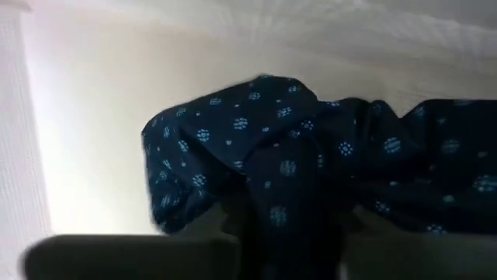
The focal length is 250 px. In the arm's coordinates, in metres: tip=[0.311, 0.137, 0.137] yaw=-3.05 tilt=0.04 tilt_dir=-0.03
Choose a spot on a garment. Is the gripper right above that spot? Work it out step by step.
Garment: at (316, 154)
Where the gripper would land: (276, 184)
Offset right in the picture: about 0.014 m
Offset up in the picture: about 0.018 m
Picture right, in the arm's axes = (cos(yaw), sin(yaw)) = (cos(-3.05), sin(-3.05)) = (-0.996, -0.091)
Picture up, in the arm's axes = (-sin(yaw), cos(yaw)) = (0.091, -0.996)
Move = offset right * picture right + offset up * picture up = 0.014 * (-0.996, -0.091) + 0.018 * (0.091, -0.996) = (-0.012, -0.019) m
Goal = tip + move = (0.311, 0.137) + (-0.012, -0.019) = (0.299, 0.118) m
Length of the move = sqrt((-0.012)^2 + (-0.019)^2) = 0.022 m
Lined up (within 0.02 m)? 0.022 >= 0.02, so no
